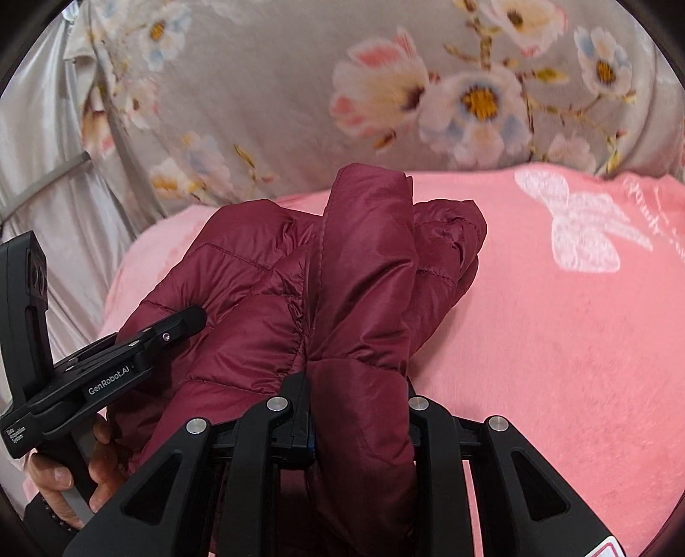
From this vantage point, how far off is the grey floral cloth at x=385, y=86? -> roughly 33.4 centimetres
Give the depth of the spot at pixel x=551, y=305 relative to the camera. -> roughly 20.7 centimetres
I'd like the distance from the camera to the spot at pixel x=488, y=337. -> roughly 21.3 centimetres
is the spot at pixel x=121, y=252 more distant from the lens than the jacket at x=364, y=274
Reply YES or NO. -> YES
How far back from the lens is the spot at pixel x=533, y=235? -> roughly 28.1 centimetres
